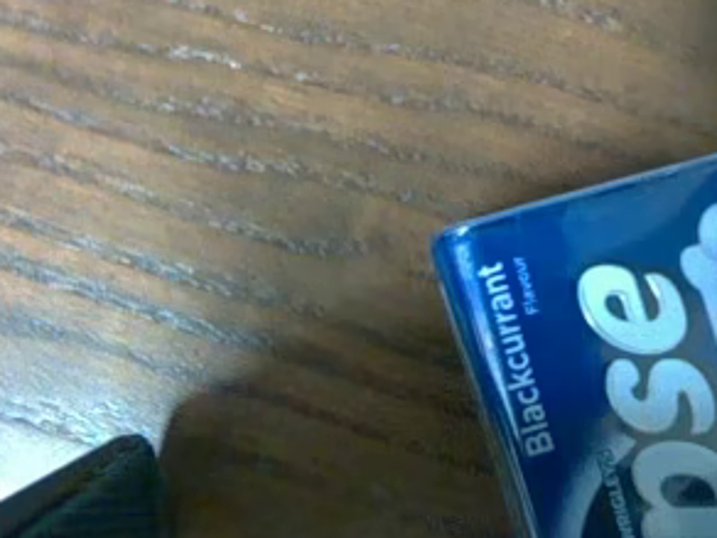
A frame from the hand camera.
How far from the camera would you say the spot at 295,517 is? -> Looks like 108 mm.
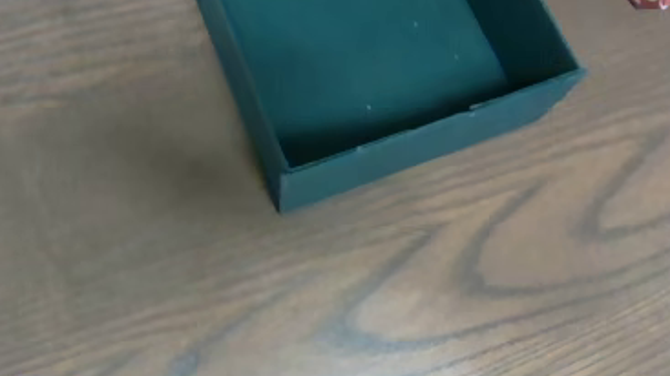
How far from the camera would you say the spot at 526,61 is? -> Looks like 420 mm.
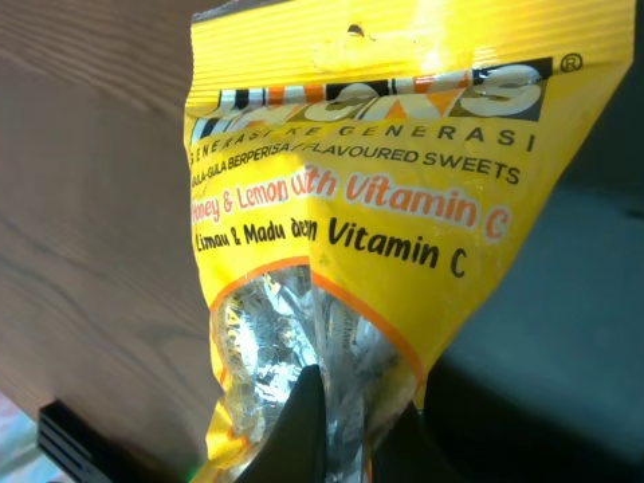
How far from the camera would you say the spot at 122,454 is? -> Looks like 512 mm.
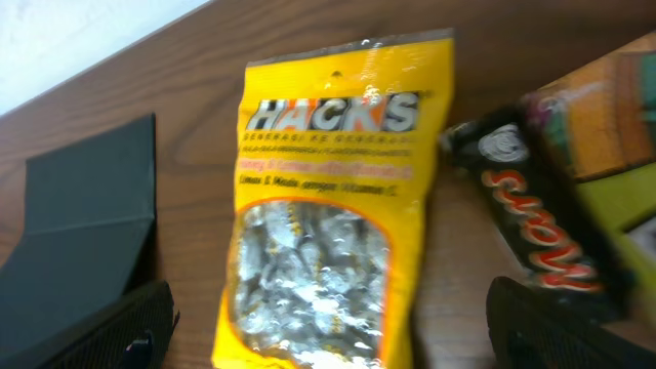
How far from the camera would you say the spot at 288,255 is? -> Looks like 150 mm.
